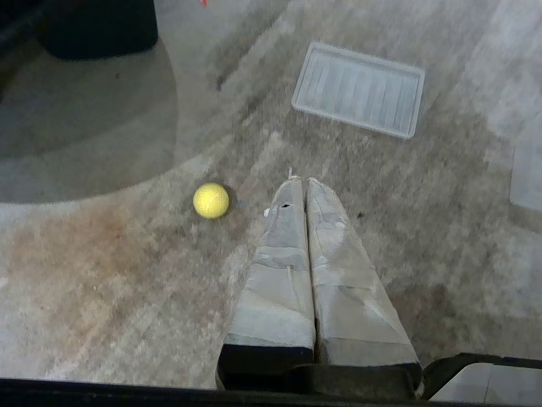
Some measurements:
Operator: how far is it the point at (128, 191) to the point at (174, 291)
Options: 114 millimetres | 226 millimetres | 886 millimetres | 447 millimetres
Robot: 226 millimetres
Operator: Estimate the distance that separates the point at (77, 63) and the point at (129, 249).
Options: 466 millimetres | 724 millimetres | 193 millimetres | 300 millimetres
Robot: 466 millimetres
Operator: What's the distance between the point at (123, 375) and the point at (186, 164)?
Options: 252 millimetres | 155 millimetres | 661 millimetres | 408 millimetres
Robot: 408 millimetres
Operator: Give me the depth of the point at (174, 291).
Options: 1178 millimetres | 2069 millimetres | 671 millimetres | 3633 millimetres
Robot: 671 millimetres
Operator: Let me know the depth of the point at (77, 63).
Options: 421 millimetres | 212 millimetres | 107 millimetres | 836 millimetres
Robot: 836 millimetres
Operator: What's the depth to the point at (131, 72)?
Options: 1685 millimetres | 832 millimetres | 6913 millimetres | 3413 millimetres
Robot: 832 millimetres
